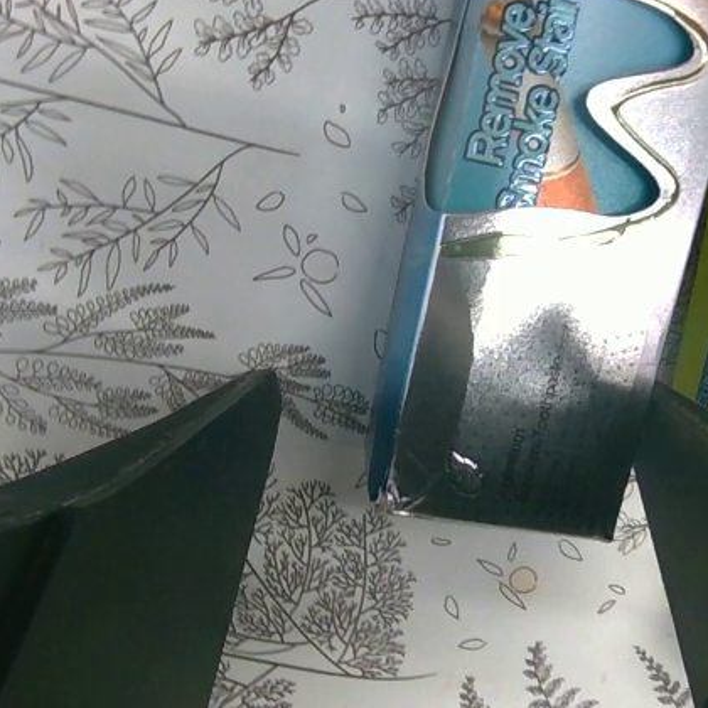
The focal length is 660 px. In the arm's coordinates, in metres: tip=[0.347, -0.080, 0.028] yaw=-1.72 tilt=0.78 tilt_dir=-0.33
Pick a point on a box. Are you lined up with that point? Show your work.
Box: at (606, 12)
Where the gripper would land if it went straight down: (449, 389)
Gap right in the image ≈ 0.020 m
Gap up in the image ≈ 0.073 m
Image right, in the arm's axes = (cos(yaw), sin(yaw)) = (cos(-1.72), sin(-1.72)) = (-0.149, -0.989)
Image up, in the arm's axes = (-sin(yaw), cos(yaw)) = (0.989, -0.149)
Move = gap right × image right + gap up × image up = 0.020 × (-0.149, -0.989) + 0.073 × (0.989, -0.149) = (0.069, -0.031) m
Goal = tip + move = (0.347, -0.080) + (0.069, -0.031) = (0.416, -0.111) m
Length of the move = √(0.069² + (-0.031)²) = 0.076 m
Lined up (within 0.02 m)? 0.076 ≥ 0.02, so no
